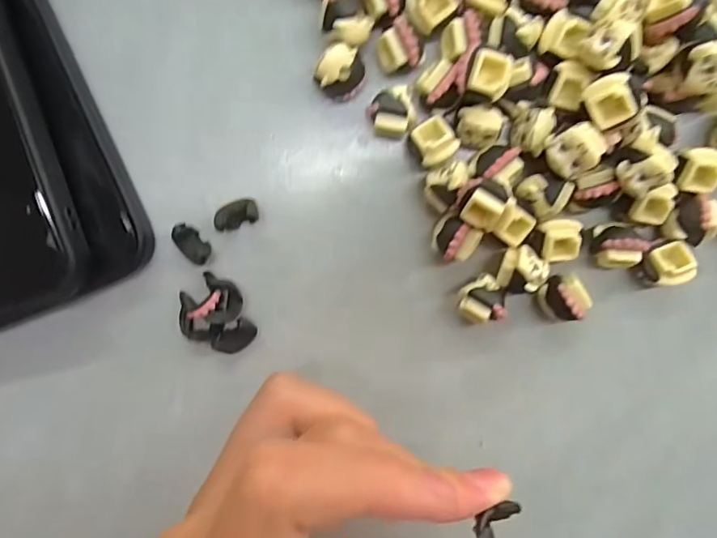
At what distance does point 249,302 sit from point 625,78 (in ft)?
0.46

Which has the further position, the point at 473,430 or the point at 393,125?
the point at 473,430

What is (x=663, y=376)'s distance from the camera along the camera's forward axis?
0.600ft

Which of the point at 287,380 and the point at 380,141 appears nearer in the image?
the point at 287,380

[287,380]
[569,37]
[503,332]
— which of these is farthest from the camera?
[503,332]

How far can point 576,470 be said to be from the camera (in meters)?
0.18

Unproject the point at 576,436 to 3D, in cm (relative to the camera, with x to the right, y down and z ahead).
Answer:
(8.1, 6.2, 18.1)

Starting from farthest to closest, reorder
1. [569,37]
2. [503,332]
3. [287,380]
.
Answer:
[503,332], [569,37], [287,380]

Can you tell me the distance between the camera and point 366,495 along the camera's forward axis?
9.6 cm

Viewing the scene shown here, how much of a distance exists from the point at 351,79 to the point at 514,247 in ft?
0.26

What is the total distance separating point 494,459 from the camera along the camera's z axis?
183 mm

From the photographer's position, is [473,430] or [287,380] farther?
[473,430]

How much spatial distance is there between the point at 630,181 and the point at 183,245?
150 mm

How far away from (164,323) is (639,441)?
18.3cm

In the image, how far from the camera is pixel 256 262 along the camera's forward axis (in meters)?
0.18

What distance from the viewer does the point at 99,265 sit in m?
0.17

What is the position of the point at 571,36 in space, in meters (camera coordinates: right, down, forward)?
(0.067, -0.073, 0.154)

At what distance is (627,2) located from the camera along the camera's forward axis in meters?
0.15

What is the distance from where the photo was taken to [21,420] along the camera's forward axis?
187 millimetres

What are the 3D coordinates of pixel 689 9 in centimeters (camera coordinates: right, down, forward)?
(9.4, -7.4, 13.9)

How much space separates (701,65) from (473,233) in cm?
8.1

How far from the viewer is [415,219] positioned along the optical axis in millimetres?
175

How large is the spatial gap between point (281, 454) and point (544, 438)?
0.12 m
